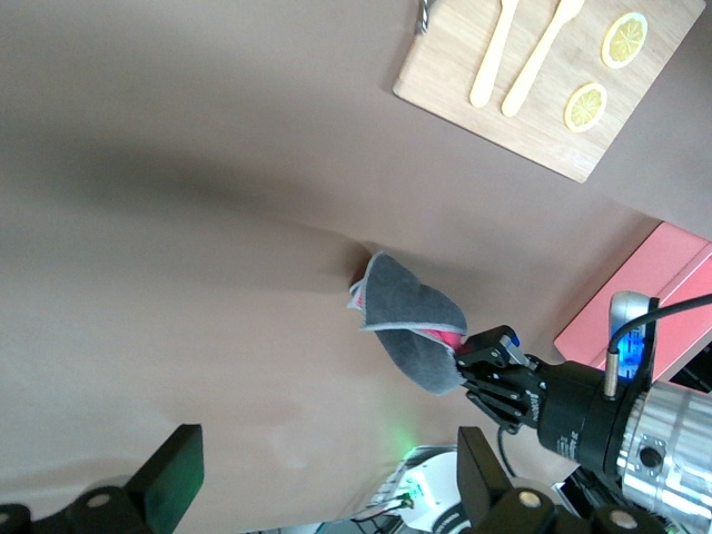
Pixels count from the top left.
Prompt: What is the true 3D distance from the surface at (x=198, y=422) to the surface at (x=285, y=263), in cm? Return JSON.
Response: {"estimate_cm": 30.0}

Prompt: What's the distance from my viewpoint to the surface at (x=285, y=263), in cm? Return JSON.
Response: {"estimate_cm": 53.7}

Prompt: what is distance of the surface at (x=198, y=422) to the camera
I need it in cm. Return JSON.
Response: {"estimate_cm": 64.4}

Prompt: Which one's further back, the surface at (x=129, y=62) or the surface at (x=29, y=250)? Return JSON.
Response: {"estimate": "surface at (x=29, y=250)"}

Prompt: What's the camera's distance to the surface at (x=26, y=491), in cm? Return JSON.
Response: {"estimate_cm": 60.1}

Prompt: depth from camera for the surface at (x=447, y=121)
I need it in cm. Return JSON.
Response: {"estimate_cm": 50.1}

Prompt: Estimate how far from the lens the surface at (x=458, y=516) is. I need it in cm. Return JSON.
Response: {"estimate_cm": 102.3}

